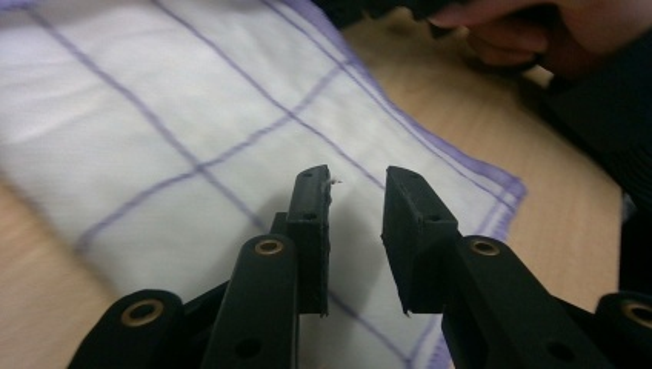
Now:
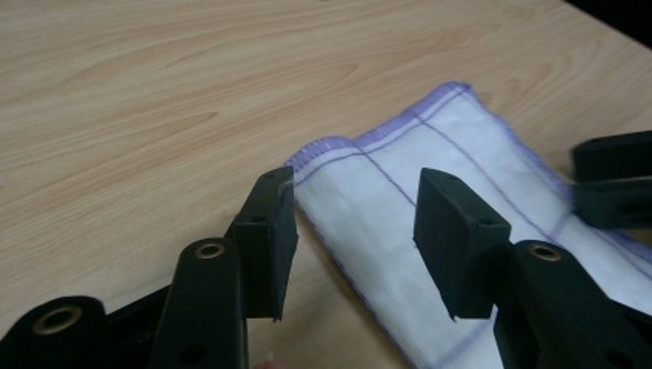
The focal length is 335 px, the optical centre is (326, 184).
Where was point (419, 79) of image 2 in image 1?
out of view
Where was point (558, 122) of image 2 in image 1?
out of view
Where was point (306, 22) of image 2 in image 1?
out of view
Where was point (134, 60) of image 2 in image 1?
out of view
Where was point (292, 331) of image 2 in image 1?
out of view
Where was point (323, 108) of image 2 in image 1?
out of view
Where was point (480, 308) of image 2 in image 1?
on the gripper
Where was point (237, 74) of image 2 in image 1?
out of view
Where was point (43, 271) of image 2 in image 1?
out of view
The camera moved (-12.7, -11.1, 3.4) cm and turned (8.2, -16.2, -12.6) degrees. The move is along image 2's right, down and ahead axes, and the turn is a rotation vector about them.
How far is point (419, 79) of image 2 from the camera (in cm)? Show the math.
Same point in image 1: out of view, so can't triangulate
Depth ≈ 22.1 cm
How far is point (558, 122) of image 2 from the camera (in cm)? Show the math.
Same point in image 1: out of view, so can't triangulate
Depth ≈ 21.9 cm
